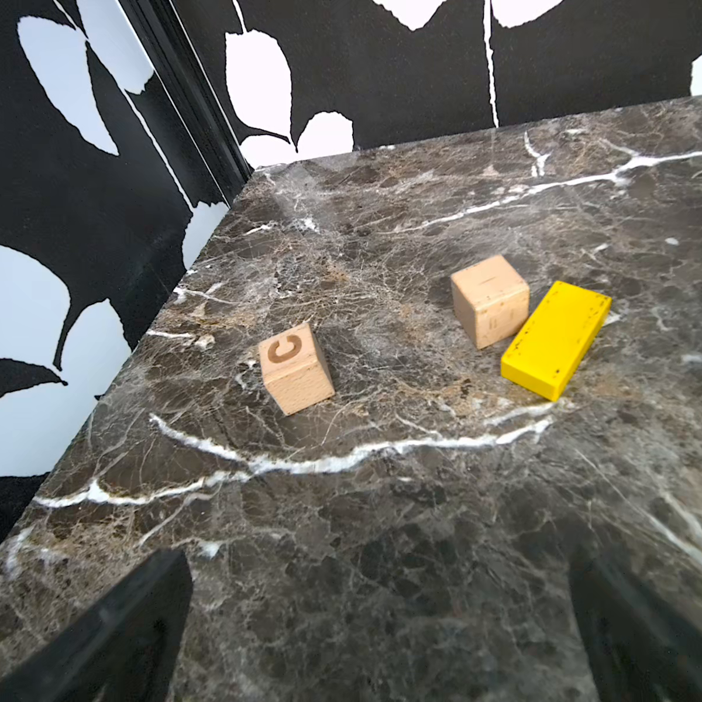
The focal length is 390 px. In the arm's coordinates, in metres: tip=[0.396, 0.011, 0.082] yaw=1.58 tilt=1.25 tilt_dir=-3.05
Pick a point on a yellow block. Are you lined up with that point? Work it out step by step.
Yellow block: at (541, 359)
Going straight down, the gripper lands at: (419, 625)
Error right in the image ≈ 0.067 m
Error up in the image ≈ 0.091 m
Image right, in the arm's axes = (cos(yaw), sin(yaw)) = (cos(1.58), sin(1.58)) = (-0.009, 1.000)
Image up, in the arm's axes = (-sin(yaw), cos(yaw)) = (-1.000, -0.009)
Move = error right × image right + error up × image up = 0.067 × (-0.009, 1.000) + 0.091 × (-1.000, -0.009) = (-0.092, 0.066) m
Target = tip + move = (0.396, 0.011) + (-0.092, 0.066) = (0.304, 0.077) m
Length of the move = √((-0.092)² + 0.066²) = 0.113 m
Lined up (within 0.02 m)? 0.113 ≥ 0.02, so no
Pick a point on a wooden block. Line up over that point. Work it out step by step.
Wooden block: at (295, 369)
Going straight down, the gripper lands at: (419, 625)
Error right in the image ≈ -0.050 m
Error up in the image ≈ 0.096 m
Image right, in the arm's axes = (cos(yaw), sin(yaw)) = (cos(1.58), sin(1.58)) = (-0.009, 1.000)
Image up, in the arm's axes = (-sin(yaw), cos(yaw)) = (-1.000, -0.009)
Move = error right × image right + error up × image up = -0.050 × (-0.009, 1.000) + 0.096 × (-1.000, -0.009) = (-0.096, -0.051) m
Target = tip + move = (0.396, 0.011) + (-0.096, -0.051) = (0.300, -0.040) m
Length of the move = √((-0.096)² + (-0.051)²) = 0.109 m
Lined up already (within 0.02 m)? 0.109 ≥ 0.02, so no
